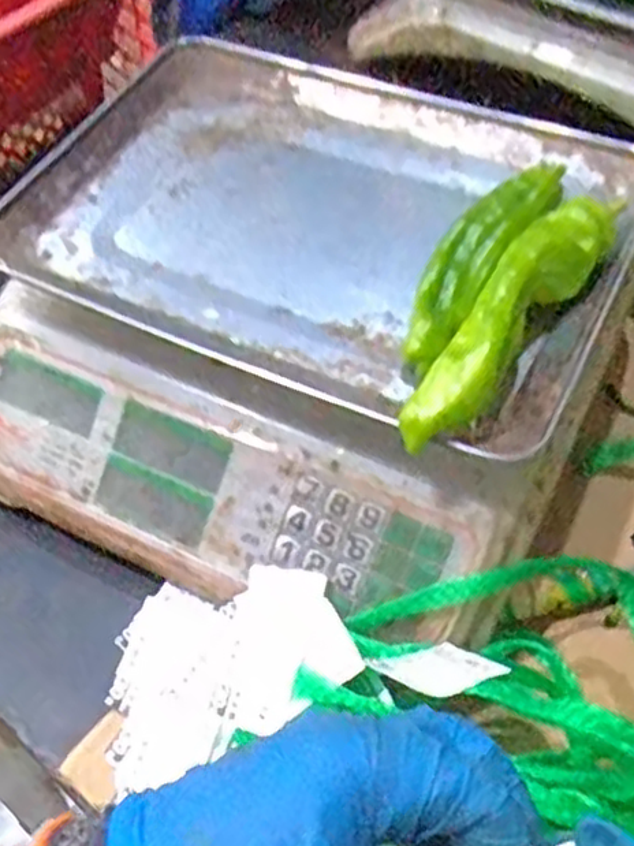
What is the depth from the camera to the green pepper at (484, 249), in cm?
45.4
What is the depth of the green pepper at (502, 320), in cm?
41.0
